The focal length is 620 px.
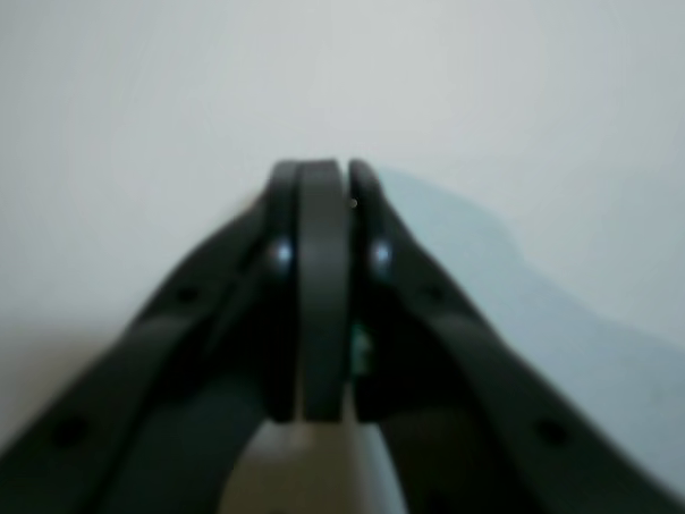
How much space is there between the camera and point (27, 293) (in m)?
0.178

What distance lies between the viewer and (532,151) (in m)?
0.118

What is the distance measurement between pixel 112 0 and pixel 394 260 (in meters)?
0.103

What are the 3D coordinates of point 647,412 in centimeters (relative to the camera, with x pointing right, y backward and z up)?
(5.7, -12.0, -2.9)

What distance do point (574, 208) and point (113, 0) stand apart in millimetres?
116

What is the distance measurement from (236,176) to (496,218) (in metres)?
0.060

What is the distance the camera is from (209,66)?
0.140m

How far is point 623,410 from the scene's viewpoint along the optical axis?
12.1 cm

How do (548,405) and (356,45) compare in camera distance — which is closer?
(548,405)

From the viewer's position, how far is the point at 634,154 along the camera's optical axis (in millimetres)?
111

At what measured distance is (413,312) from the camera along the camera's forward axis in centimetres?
8.3

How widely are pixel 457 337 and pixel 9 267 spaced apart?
0.151m

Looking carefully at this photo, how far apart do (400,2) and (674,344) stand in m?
0.083

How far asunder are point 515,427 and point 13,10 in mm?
162

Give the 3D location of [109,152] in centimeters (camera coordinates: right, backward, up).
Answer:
(-6.0, -15.6, 2.7)

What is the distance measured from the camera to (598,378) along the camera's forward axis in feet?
0.401

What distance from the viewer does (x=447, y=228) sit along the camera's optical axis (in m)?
0.127

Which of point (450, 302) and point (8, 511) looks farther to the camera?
point (450, 302)

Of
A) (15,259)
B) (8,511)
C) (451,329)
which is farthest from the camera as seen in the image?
(15,259)

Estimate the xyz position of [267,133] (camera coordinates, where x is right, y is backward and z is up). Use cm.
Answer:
(-1.7, -13.8, 2.8)

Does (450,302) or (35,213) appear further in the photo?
(35,213)

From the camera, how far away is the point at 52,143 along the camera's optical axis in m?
0.162

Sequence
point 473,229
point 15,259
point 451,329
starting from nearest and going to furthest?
point 451,329 < point 473,229 < point 15,259
